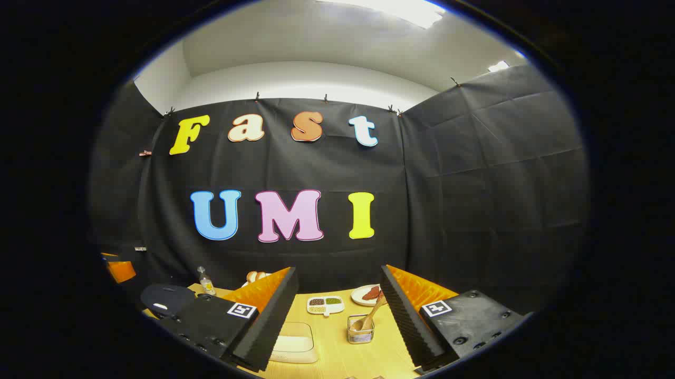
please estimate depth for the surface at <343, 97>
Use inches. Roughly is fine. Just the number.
50
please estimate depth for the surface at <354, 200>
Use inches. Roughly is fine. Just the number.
40
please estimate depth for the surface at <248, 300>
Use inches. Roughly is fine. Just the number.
3
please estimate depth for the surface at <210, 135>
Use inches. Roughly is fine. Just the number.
30
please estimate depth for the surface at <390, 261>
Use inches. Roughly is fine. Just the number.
40
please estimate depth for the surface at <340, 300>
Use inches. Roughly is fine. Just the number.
24
